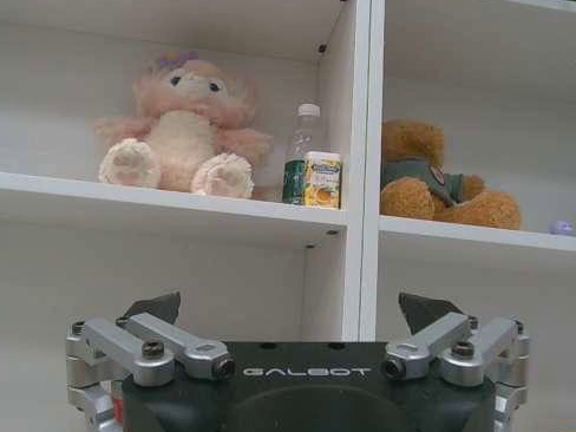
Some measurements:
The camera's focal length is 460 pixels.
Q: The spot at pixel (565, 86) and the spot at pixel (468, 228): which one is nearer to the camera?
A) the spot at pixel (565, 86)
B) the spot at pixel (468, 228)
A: B
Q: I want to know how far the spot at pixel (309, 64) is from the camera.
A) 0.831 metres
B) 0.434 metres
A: A
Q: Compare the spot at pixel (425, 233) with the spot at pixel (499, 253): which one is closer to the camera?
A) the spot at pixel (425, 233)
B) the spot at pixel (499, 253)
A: A
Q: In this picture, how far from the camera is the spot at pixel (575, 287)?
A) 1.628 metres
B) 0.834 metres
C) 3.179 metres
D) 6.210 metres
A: B
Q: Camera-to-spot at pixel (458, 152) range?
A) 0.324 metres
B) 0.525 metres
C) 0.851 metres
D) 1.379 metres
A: C
